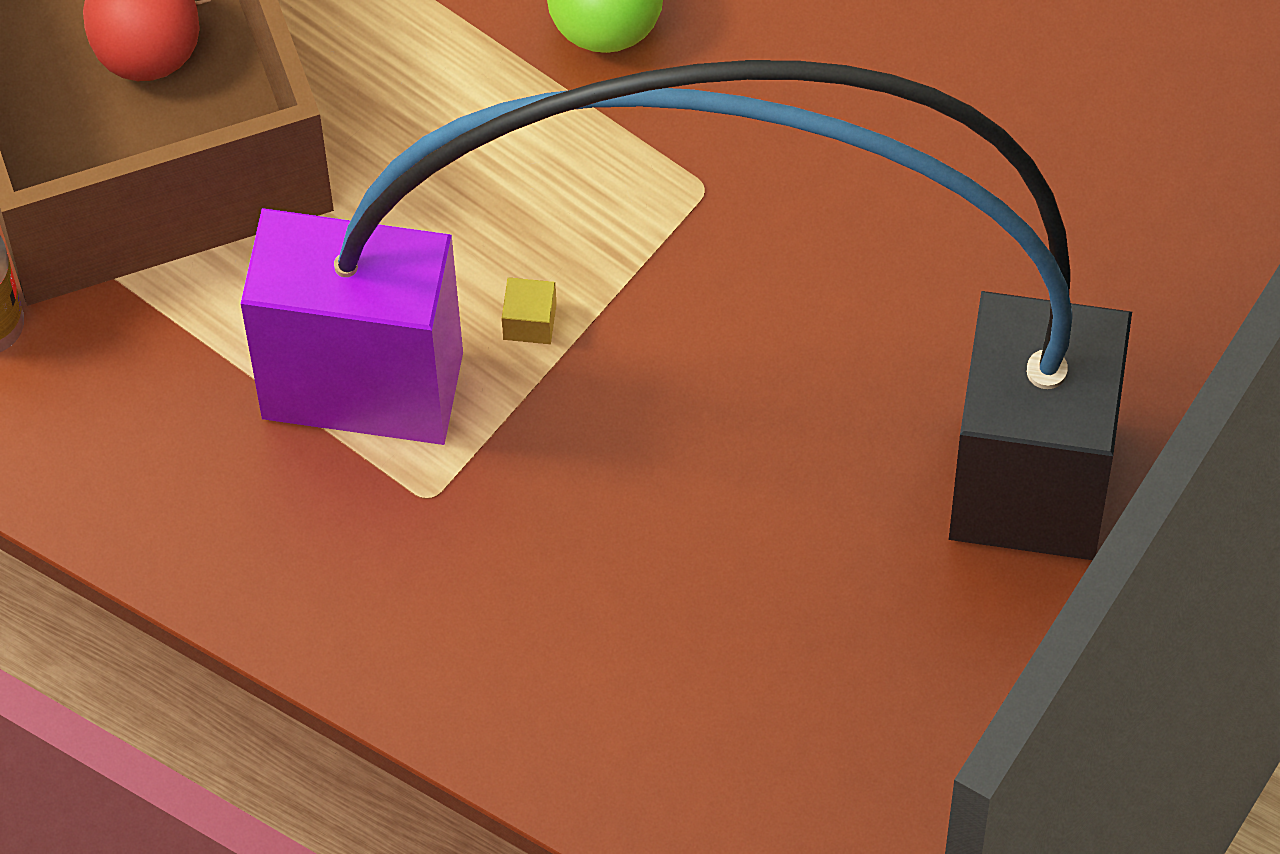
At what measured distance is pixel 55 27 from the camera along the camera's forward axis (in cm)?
304.2

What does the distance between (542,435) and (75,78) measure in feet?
1.284

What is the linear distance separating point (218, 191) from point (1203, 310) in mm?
612

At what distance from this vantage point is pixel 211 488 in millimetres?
2900

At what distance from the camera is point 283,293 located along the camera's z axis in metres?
2.781

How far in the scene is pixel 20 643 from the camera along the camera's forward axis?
353.1 centimetres

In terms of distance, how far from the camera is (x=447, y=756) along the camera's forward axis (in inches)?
111.01

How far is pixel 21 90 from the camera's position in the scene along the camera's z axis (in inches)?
118.94

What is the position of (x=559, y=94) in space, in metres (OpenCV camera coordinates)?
(-0.043, -0.179, 2.569)

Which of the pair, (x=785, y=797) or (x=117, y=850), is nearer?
(x=117, y=850)

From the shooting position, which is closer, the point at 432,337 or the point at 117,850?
the point at 117,850

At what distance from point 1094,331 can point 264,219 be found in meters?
0.491

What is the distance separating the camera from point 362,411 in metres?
2.883

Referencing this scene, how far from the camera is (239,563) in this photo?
2877 mm

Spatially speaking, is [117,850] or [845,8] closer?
[117,850]

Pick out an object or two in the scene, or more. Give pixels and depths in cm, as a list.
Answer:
- block [529,310]: 291.6 cm

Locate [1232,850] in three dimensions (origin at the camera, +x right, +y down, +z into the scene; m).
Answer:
(0.429, 0.307, 3.446)

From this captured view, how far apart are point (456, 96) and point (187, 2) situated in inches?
7.10
